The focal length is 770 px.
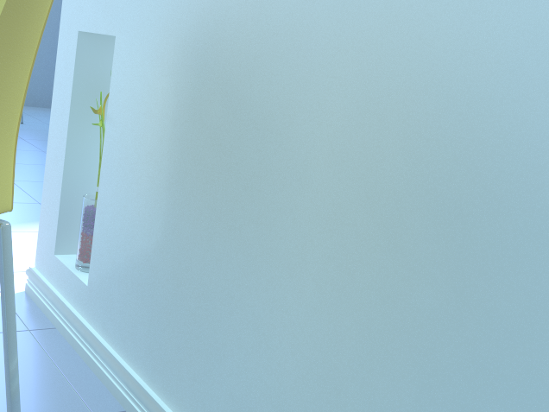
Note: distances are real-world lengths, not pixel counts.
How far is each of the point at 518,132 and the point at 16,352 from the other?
890mm

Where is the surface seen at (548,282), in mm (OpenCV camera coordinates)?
(228, 64, 637)

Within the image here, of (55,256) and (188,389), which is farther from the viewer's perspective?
(55,256)

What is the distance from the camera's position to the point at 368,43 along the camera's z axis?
2.72ft

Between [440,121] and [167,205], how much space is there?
61 cm

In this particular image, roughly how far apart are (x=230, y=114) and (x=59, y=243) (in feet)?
2.55

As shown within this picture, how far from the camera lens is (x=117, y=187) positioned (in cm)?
141

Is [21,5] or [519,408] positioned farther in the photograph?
[21,5]

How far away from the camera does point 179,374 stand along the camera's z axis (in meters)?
1.19

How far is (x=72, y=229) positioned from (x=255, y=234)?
82 cm

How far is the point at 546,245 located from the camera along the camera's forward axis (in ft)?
2.10

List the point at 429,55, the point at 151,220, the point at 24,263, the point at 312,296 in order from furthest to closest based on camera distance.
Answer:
1. the point at 24,263
2. the point at 151,220
3. the point at 312,296
4. the point at 429,55

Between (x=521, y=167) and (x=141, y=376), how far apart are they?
847mm

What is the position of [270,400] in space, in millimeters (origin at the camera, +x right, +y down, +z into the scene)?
(-5, 244, 984)

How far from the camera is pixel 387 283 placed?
0.80 meters

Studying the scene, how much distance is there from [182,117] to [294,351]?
443 mm

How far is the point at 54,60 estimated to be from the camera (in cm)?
592

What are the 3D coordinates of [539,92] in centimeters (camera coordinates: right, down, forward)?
(23, -10, 64)

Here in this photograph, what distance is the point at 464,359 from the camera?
714mm

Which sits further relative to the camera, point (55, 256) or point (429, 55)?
point (55, 256)

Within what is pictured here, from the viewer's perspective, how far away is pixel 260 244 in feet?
3.31

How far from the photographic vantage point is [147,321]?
129 cm

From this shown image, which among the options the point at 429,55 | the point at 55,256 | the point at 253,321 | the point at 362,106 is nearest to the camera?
the point at 429,55
